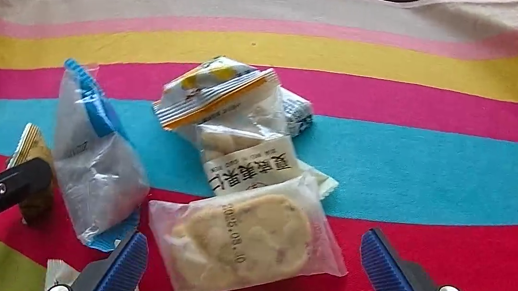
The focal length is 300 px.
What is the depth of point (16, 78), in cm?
24.6
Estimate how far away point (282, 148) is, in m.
0.142
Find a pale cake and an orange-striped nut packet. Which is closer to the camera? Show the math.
Pale cake: at (244, 248), depth ≈ 11.5 cm
Orange-striped nut packet: at (234, 123), depth ≈ 15.0 cm
Comparison: 11.5 < 15.0
Closer to the camera: pale cake
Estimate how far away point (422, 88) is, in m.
0.187
